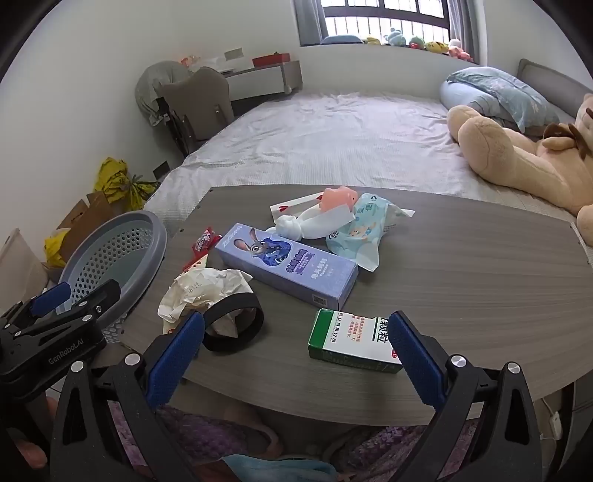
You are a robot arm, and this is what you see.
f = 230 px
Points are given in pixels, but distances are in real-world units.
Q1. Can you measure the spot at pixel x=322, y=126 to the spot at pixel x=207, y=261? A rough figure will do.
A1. 75 cm.

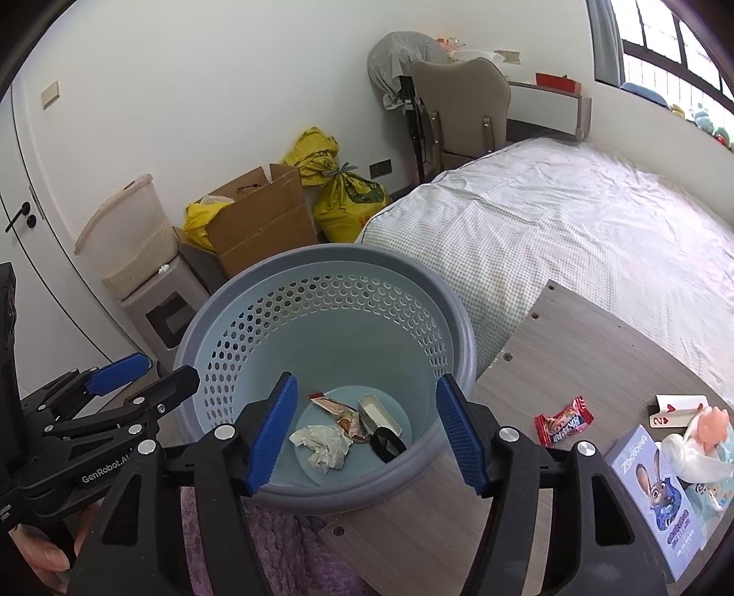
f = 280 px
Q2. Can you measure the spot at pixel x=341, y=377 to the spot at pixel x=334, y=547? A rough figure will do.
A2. 32 cm.

